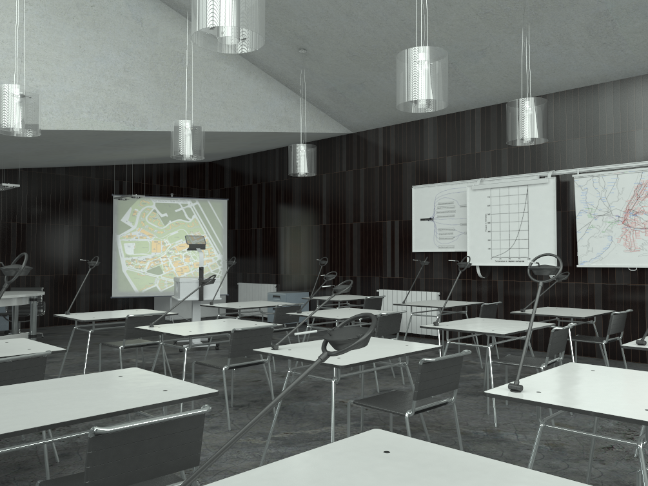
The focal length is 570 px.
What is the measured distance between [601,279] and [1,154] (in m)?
7.68

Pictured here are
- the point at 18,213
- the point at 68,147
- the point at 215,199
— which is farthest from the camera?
the point at 215,199

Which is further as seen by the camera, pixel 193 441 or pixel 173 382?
pixel 173 382

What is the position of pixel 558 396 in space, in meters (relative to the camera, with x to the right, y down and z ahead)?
(0.89, 0.58, 2.16)

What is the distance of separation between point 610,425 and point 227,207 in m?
8.93

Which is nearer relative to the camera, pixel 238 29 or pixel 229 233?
pixel 238 29

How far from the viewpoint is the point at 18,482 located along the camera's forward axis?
119 inches

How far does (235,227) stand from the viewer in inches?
455

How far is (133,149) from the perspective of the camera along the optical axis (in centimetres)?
855

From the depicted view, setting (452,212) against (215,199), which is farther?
(215,199)

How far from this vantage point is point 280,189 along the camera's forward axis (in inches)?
420

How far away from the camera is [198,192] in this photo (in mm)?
11990

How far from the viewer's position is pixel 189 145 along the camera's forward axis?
591 cm

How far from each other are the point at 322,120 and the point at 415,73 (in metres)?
5.15

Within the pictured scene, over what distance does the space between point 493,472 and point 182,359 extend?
222 inches

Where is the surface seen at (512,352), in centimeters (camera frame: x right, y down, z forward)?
(236, 137, 717)

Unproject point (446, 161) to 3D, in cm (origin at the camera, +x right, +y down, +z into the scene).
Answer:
(176, -117, 821)

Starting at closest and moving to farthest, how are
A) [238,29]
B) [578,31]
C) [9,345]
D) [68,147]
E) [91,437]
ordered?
1. [91,437]
2. [238,29]
3. [9,345]
4. [578,31]
5. [68,147]

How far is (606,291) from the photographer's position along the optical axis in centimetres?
666

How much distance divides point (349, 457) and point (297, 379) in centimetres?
39

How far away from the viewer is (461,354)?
2890mm

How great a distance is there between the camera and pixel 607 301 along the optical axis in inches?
262

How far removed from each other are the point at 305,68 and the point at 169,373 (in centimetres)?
443
